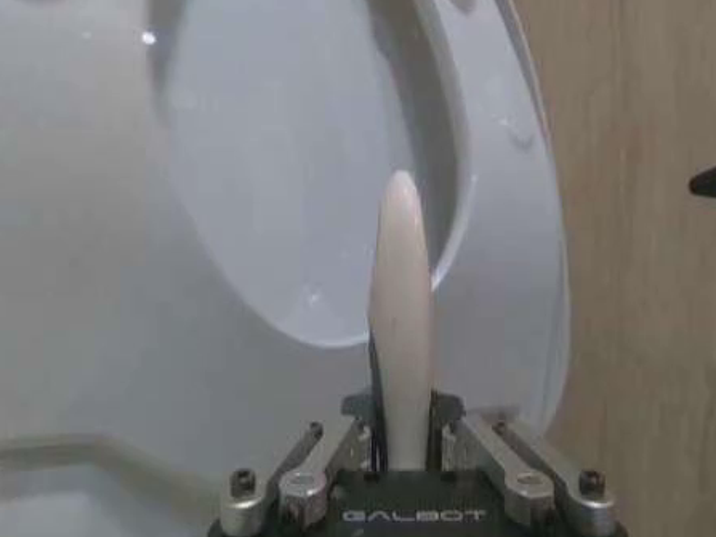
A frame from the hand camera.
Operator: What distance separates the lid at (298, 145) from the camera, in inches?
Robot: Somewhere near 13.1 inches.
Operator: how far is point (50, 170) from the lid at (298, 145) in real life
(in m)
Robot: About 0.150 meters.
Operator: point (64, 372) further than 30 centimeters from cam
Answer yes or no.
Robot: No
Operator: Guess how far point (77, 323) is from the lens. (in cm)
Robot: It's 21.4 centimeters away.
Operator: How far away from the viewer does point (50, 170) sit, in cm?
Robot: Approximately 21.3 centimeters.
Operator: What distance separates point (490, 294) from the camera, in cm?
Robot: Roughly 32.0 centimeters from the viewpoint.
